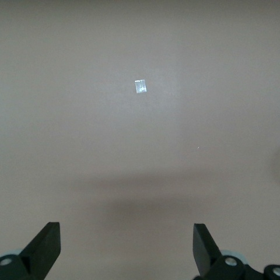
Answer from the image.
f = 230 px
What lateral and vertical jog brings the TCP onto the line toward the tape at [140, 87]? (in millimeters) Use signs: + is right and down.
(+6, -161)

Suppose you drive the end effector forward by 200 millimetres. Would you still come up short of the tape at [140, 87]? Answer yes or no.
Yes

